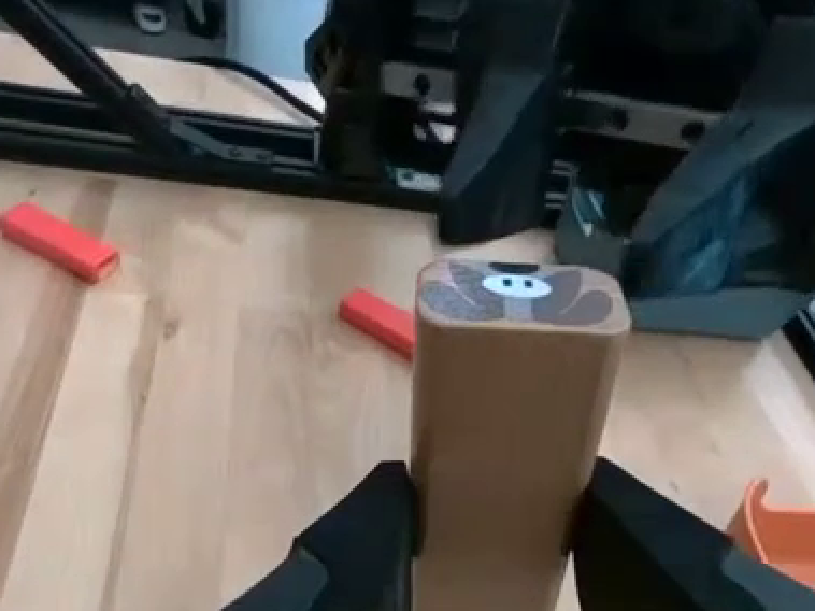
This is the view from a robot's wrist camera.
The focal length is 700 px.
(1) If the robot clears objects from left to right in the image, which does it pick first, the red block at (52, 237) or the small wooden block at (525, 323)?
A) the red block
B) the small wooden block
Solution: A)
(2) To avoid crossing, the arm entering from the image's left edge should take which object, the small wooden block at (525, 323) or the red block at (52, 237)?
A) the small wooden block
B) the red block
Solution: B)
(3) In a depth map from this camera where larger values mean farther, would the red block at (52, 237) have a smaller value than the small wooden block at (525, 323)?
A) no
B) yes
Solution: A)
